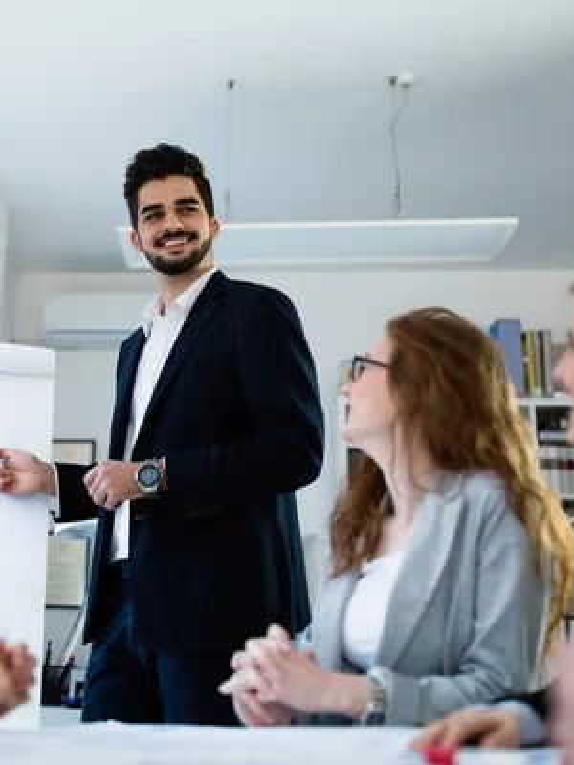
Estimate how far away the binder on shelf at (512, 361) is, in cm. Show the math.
Edge pixels: (513, 318), (517, 396)
True span ≈ 35.7 cm
Span in pixels = sqrt((517 - 513)^2 + (396 - 318)^2) = 78 px
Focal length ≈ 940 px
Distance = focal length * true span / span in pixels = 940 * 35.7 / 78 = 430.2 cm
